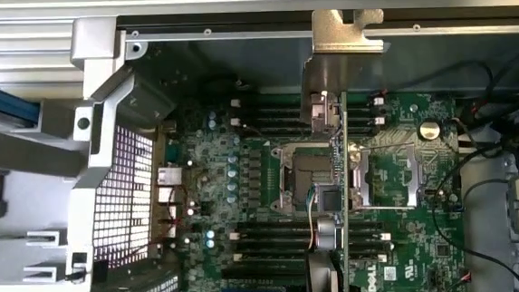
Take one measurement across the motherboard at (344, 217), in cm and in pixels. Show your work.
Actual size ~ 29.2 cm
Edge pixels: (175, 220), (461, 216)
Size in pixels = sqrt((461 - 175)**2 + (220 - 216)**2) = 286 px
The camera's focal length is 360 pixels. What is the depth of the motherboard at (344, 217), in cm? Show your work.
Depth = focal length * actual size / size in pixels = 360 * 29.2 / 286 = 36.8 cm
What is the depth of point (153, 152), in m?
0.348
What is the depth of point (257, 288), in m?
0.359
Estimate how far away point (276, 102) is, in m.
0.382
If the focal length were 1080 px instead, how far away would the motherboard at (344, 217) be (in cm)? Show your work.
Depth = focal length * actual size / size in pixels = 1080 * 29.2 / 286 = 110.3 cm
